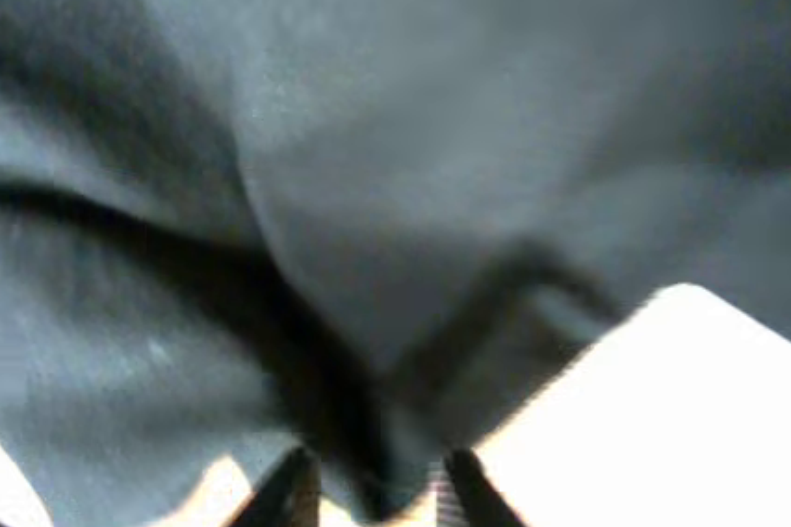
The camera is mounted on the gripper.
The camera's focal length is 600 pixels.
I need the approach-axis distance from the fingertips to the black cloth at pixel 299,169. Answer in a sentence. For the fingertips to be even with the black cloth at pixel 299,169, the arm must advance 75 millimeters.
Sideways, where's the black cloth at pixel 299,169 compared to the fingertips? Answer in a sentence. Measured left/right from the fingertips, the black cloth at pixel 299,169 sits 19 millimeters left.
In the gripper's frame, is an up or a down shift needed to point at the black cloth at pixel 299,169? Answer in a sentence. In the gripper's frame, the vertical direction toward the black cloth at pixel 299,169 is up.
